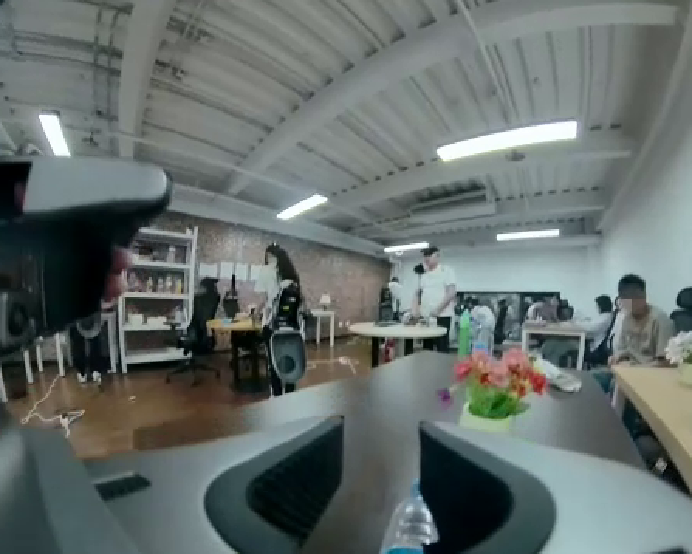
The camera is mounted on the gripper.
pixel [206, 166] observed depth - 343 centimeters
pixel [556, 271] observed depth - 371 centimeters
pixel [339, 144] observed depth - 297 centimeters
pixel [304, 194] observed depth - 390 centimeters
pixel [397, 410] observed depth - 61 centimeters
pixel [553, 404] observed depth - 47 centimeters
